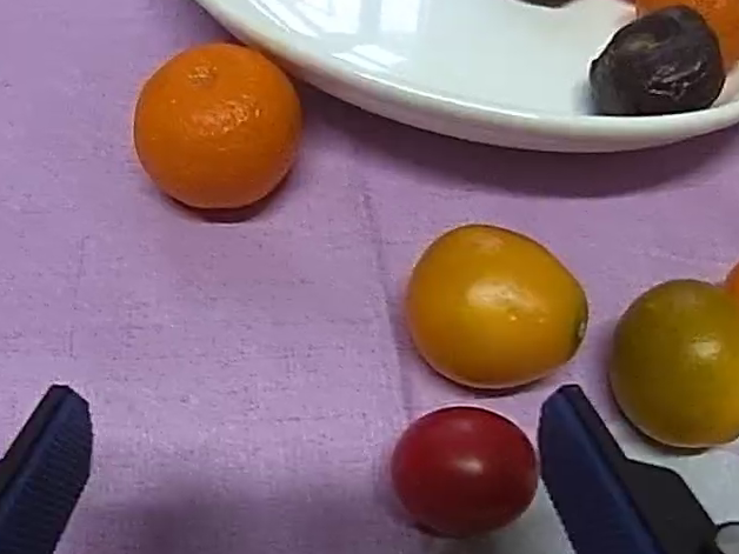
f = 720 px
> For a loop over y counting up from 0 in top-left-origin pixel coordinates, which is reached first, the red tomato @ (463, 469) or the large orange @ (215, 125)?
The large orange
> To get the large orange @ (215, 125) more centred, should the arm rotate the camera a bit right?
No
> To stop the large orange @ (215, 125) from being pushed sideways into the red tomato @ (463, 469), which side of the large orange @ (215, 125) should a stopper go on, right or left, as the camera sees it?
Right
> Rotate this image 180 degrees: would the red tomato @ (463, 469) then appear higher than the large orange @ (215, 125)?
Yes
